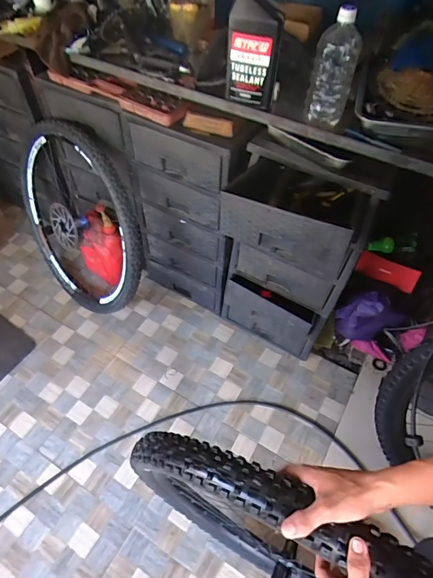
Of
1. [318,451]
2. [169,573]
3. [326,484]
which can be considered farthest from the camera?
[318,451]

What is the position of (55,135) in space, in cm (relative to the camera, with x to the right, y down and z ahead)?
(-52.3, -50.0, 124.8)

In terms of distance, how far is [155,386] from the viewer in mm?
1370

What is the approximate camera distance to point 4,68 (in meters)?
1.225

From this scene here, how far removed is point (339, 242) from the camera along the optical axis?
826mm

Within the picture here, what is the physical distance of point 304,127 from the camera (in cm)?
84.2

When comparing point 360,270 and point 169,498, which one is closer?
point 169,498

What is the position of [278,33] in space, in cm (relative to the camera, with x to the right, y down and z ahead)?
(12.2, -50.3, 76.9)

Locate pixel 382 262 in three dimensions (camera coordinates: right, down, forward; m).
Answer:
(0.537, -0.085, 1.295)

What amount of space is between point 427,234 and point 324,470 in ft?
3.366

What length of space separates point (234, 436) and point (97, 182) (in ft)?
3.266

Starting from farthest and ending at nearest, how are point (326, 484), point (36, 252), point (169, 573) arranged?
1. point (36, 252)
2. point (169, 573)
3. point (326, 484)

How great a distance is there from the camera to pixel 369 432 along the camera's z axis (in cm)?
129.9

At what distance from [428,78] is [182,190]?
0.666 metres

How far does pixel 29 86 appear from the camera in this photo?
1221 mm

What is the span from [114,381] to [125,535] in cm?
47.5

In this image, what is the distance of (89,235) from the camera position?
1426 millimetres

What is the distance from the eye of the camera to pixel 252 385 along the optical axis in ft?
4.583

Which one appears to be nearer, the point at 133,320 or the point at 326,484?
the point at 326,484

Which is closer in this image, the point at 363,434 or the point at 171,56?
the point at 171,56

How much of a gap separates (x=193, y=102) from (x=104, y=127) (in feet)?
1.188

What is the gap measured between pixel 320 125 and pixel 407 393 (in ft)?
2.284

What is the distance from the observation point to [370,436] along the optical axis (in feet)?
4.238
